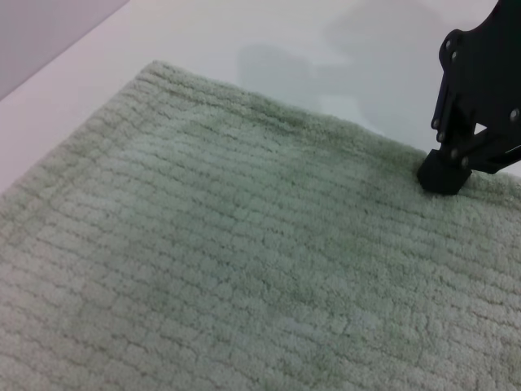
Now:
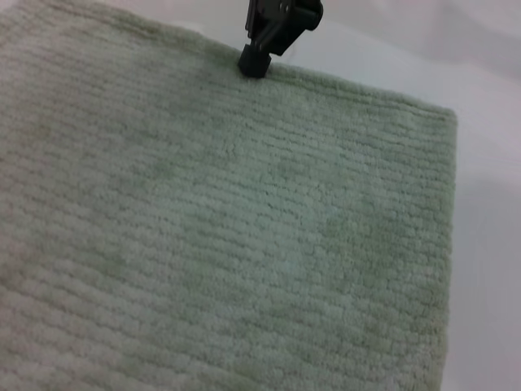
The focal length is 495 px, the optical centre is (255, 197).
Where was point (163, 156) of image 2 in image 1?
[324, 340]
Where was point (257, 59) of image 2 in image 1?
[452, 172]
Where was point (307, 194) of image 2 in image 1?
out of view
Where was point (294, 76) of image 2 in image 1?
[501, 191]
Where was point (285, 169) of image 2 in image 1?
[513, 365]
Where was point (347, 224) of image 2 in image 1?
out of view
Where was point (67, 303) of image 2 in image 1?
out of view
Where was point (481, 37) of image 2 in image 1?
out of view
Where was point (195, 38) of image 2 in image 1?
[352, 133]
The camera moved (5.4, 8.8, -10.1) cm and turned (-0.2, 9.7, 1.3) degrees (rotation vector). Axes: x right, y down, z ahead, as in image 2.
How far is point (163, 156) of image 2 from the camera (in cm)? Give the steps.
In image 1: (324, 340)
Lens distortion: small
Corrected for the turn = (324, 340) rotated by (0.2, -9.7, -1.3) degrees = (243, 336)
Parallax in y = 336 − 156 = 180 px
Pixels from centre = 336 − 197 = 139 px
Depth = (focal length × move down − pixels from centre × move ahead) / parallax = (495 × 8.8 − 139 × (-10.1)) / 180 = (4356 − (-1403.9)) / 180 = 5759.9 / 180 = 32.0 cm
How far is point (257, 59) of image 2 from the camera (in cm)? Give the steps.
In image 1: (452, 172)
Lens distortion: small
Corrected for the turn = (452, 172) rotated by (0.2, -9.7, -1.3) degrees = (360, 168)
Parallax in y = 168 − 59 = 109 px
Pixels from centre = 168 − 197 = -29 px
Depth = (focal length × move down − pixels from centre × move ahead) / parallax = (495 × 8.8 − (-29) × (-10.1)) / 109 = (4356 − 292.9) / 109 = 4063.1 / 109 = 37.3 cm
